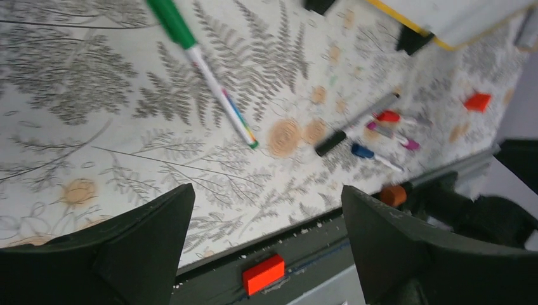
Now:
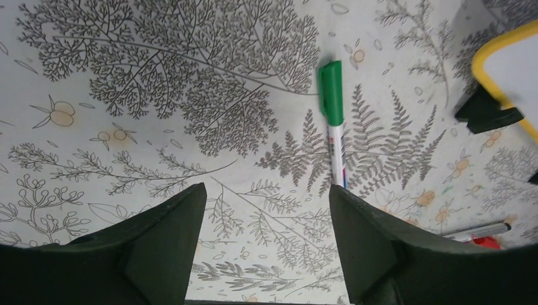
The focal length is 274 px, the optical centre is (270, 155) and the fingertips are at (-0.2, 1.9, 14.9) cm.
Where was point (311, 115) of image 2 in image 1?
[163, 47]
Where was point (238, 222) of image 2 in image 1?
[149, 182]
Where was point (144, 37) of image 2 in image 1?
out of view
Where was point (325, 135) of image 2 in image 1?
[189, 64]
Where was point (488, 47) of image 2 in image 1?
out of view
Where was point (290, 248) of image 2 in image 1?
[217, 188]
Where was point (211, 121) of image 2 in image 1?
[56, 86]
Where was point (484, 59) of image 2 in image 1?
out of view
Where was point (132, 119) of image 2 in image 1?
out of view
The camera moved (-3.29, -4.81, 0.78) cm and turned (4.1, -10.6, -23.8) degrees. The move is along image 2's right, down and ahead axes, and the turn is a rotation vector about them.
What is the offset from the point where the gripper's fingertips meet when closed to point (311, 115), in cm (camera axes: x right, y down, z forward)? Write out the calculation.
Same point in image 1: (163, 47)
Lens distortion: small
With the camera's turn undone = (163, 47) rotated by (-4.1, 10.6, 23.8) degrees = (263, 51)
Parallax in y = 51 - 115 = -64 px
Pixels from centre = 51 - 155 = -104 px
Depth = (focal length · move down - pixels from centre · move ahead) / parallax = (274 · (-4.81) - (-104) · 0.78) / (-64) = (-1317.94 - (-81.12)) / (-64) = -1236.82 / (-64) = 19.3 cm
Right of the camera = (x - centre x) · depth / focal length = (311 - 270) · 19.3 / 274 = 2.9 cm
Down from the camera = (y - centre y) · depth / focal length = (115 - 155) · 19.3 / 274 = -2.8 cm
From the fingertips = (right, down, depth) - fingertips = (2.9, -2.8, 19.3) - (-0.2, 1.9, 14.9) = (3.1, -4.7, 4.4) cm
Would the fingertips close on that exact spot? no
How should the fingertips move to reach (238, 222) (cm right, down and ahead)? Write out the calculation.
Same point in image 1: (149, 182)
Lens distortion: small
With the camera's turn undone = (149, 182) rotated by (-4.1, 10.6, 23.8) degrees = (200, 161)
Parallax in y = 161 - 222 = -61 px
Pixels from centre = 161 - 155 = 6 px
Depth = (focal length · move down - pixels from centre · move ahead) / parallax = (274 · (-4.81) - 6 · 0.78) / (-61) = (-1317.94 - 4.68) / (-61) = -1322.62 / (-61) = 21.7 cm
Right of the camera = (x - centre x) · depth / focal length = (238 - 270) · 21.7 / 274 = -2.5 cm
Down from the camera = (y - centre y) · depth / focal length = (222 - 155) · 21.7 / 274 = 5.3 cm
From the fingertips = (right, down, depth) - fingertips = (-2.5, 5.3, 21.7) - (-0.2, 1.9, 14.9) = (-2.3, 3.4, 6.8) cm
Would the fingertips close on that exact spot? no
